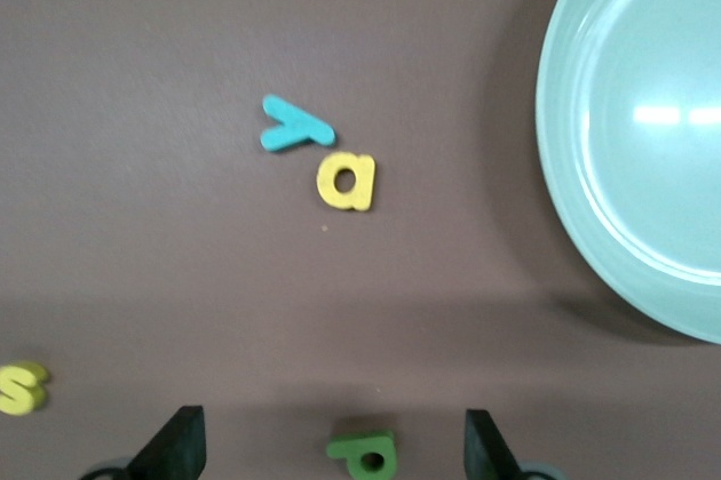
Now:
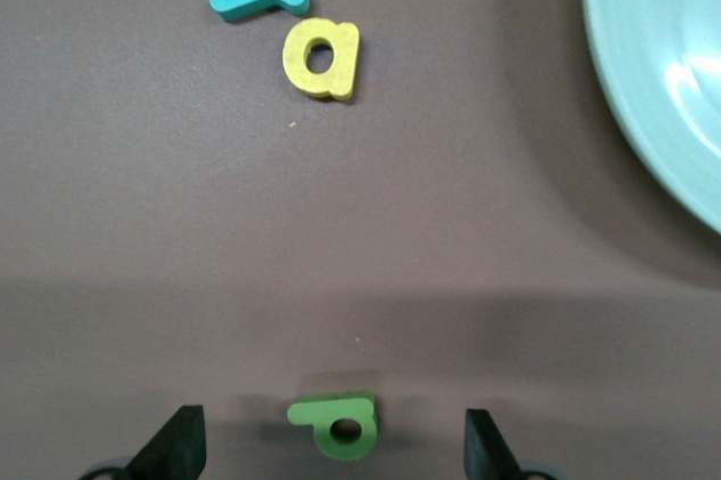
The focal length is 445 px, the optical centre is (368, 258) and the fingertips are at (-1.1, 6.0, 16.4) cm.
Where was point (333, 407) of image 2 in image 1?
[361, 444]
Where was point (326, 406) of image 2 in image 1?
[356, 443]
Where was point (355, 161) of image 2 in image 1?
[372, 253]
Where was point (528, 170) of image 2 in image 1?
[506, 258]
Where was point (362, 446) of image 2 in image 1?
[385, 473]
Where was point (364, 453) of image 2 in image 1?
[387, 478]
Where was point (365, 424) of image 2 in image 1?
[387, 456]
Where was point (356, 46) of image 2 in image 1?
[372, 173]
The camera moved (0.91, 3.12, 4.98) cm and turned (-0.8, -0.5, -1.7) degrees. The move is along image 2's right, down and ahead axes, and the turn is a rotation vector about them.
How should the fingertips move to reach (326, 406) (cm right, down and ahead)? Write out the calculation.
In image 1: (356, 443)
Lens distortion: small
Without the rotation = (356, 443) rotated by (0.8, 0.5, 1.7) degrees = (355, 435)
Disparity in x = 355 - 326 = 29 px
Pixels from centre = 355 - 368 = -13 px
Depth = (focal length · move right - pixels from centre · move ahead) / disparity = (445 · 0.91 - (-13) · 4.98) / 29 = (404.95 - (-64.74)) / 29 = 469.69 / 29 = 16.2 cm
Right of the camera = (x - centre x) · depth / focal length = (326 - 368) · 16.2 / 445 = -1.5 cm
Down from the camera = (y - centre y) · depth / focal length = (406 - 258) · 16.2 / 445 = 5.4 cm
Offset = (right, down, depth) - fingertips = (-1.5, 5.4, 16.2) - (-1.1, 6.0, 16.4) = (-0.4, -0.6, -0.2) cm
Between the fingers? yes
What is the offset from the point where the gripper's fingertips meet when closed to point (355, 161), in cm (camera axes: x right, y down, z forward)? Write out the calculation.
In image 1: (372, 253)
Lens distortion: small
Without the rotation = (372, 253) rotated by (0.8, 0.5, 1.7) degrees = (376, 247)
Disparity in y = 247 - 161 = 86 px
Pixels from centre = 247 - 258 = -11 px
Depth = (focal length · move down - pixels from centre · move ahead) / disparity = (445 · 3.12 - (-11) · 4.98) / 86 = (1388.4 - (-54.78)) / 86 = 1443.18 / 86 = 16.8 cm
Right of the camera = (x - centre x) · depth / focal length = (355 - 368) · 16.8 / 445 = -0.5 cm
Down from the camera = (y - centre y) · depth / focal length = (161 - 258) · 16.8 / 445 = -3.7 cm
Offset = (right, down, depth) - fingertips = (-0.5, -3.7, 16.8) - (-1.1, 6.0, 16.4) = (0.6, -9.7, 0.4) cm
Between the fingers? no
